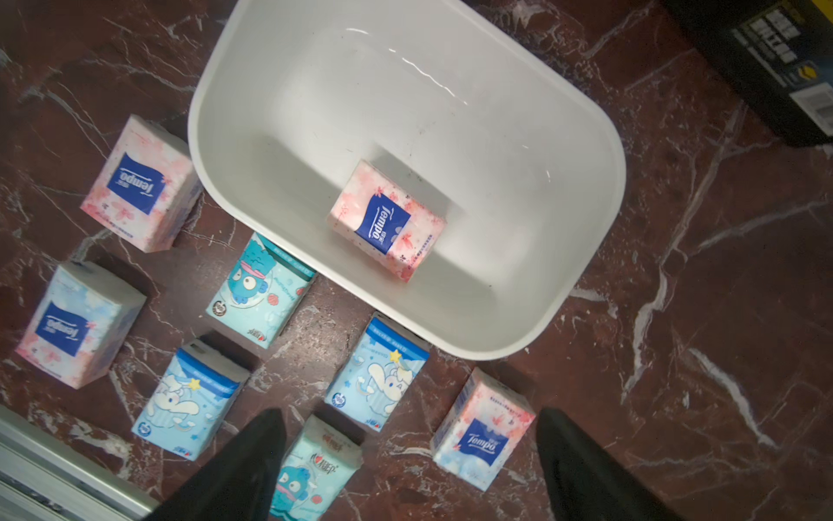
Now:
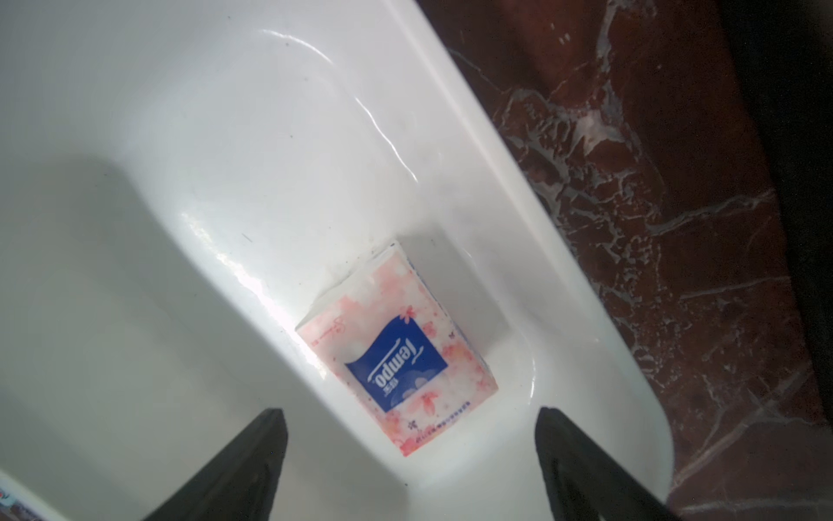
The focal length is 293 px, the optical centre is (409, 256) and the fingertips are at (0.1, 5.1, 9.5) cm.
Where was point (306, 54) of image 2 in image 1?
[355, 35]
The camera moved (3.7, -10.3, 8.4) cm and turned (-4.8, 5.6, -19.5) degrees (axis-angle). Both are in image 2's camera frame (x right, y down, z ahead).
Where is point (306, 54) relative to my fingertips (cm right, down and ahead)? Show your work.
In image 1: (355, 35)
Lens distortion: small, but non-square pixels can throw off triangulation
Depth by eye ≈ 11.9 cm
Right of the camera ≈ -4.2 cm
Down from the camera ≈ -7.7 cm
From the fingertips = (right, down, depth) - fingertips = (-4.2, -7.7, 11.9) - (0.1, 5.1, 9.5) = (-4.3, -12.8, 2.4) cm
Between the fingers? no
